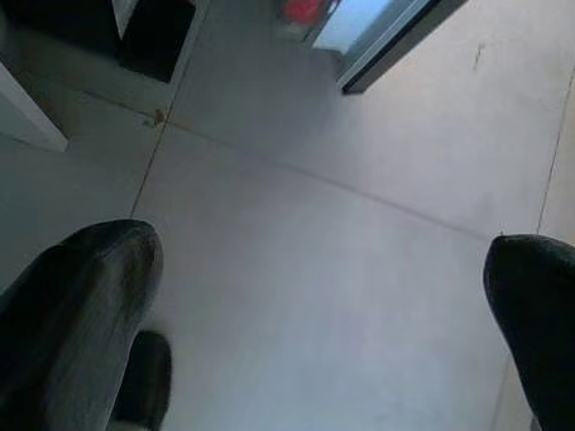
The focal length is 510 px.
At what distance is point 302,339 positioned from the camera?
70.0 cm

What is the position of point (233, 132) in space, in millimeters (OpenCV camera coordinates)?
(-76, -116, 710)

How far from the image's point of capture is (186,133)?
2.276ft

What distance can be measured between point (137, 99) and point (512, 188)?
57.6 centimetres

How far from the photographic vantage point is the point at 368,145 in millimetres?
752

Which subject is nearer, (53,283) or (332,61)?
(53,283)

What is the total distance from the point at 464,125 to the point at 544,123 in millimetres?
153

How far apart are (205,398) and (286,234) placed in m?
0.240

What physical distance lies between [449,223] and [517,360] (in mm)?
701

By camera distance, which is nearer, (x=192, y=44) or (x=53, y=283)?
(x=53, y=283)

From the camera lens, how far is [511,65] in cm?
83.5

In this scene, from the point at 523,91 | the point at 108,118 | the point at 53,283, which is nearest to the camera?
the point at 53,283

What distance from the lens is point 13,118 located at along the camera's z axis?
21.55 inches

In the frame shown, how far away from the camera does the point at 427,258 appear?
2.455 ft

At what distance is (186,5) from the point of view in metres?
0.689

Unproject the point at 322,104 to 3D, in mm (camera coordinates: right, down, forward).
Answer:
(51, -161, 741)

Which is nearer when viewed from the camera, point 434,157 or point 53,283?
point 53,283

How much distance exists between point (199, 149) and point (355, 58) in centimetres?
24.5

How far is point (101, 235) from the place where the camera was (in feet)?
0.282

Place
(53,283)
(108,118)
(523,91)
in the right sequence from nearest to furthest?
1. (53,283)
2. (108,118)
3. (523,91)

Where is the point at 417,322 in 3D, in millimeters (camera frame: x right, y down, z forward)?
(185, 153, 736)

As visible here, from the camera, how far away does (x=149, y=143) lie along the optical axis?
67.9 cm

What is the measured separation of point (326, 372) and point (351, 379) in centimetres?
3.8
